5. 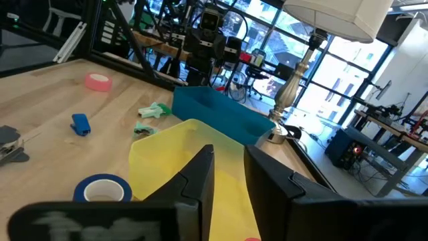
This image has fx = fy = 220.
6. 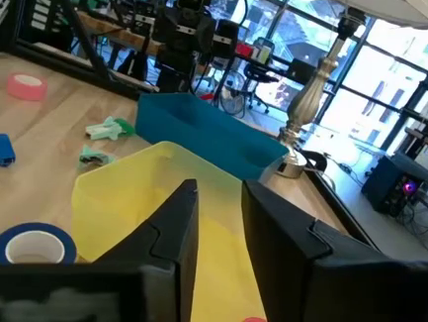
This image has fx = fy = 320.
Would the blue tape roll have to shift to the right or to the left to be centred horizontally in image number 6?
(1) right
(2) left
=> (1) right
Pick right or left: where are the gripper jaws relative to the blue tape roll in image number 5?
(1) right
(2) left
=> (1) right
